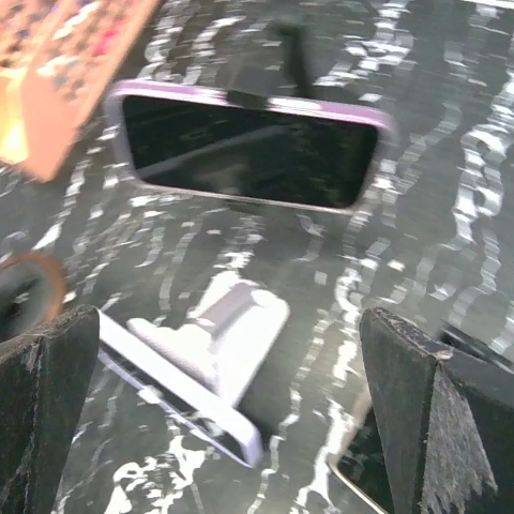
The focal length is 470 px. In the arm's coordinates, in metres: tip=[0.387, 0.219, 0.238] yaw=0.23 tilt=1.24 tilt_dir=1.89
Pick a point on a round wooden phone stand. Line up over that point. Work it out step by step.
Round wooden phone stand: pixel (26, 277)
Going straight down, the gripper lands at: (316, 384)
Gap right in the image: about -0.255 m
Gap up in the image: about 0.100 m
Image right, in the arm's axes = (cos(yaw), sin(yaw)) = (cos(0.23), sin(0.23)) = (0.974, 0.228)
Image up, in the arm's axes = (-sin(yaw), cos(yaw)) = (-0.228, 0.974)
Move = gap right * image right + gap up * image up = -0.255 * (0.974, 0.228) + 0.100 * (-0.228, 0.974) = (-0.271, 0.039) m
Target = tip + move = (0.387, 0.219) + (-0.271, 0.039) = (0.116, 0.258) m
Length of the move = sqrt((-0.271)^2 + 0.039^2) = 0.274 m
Already lined up (within 0.02 m)? 0.274 >= 0.02, so no
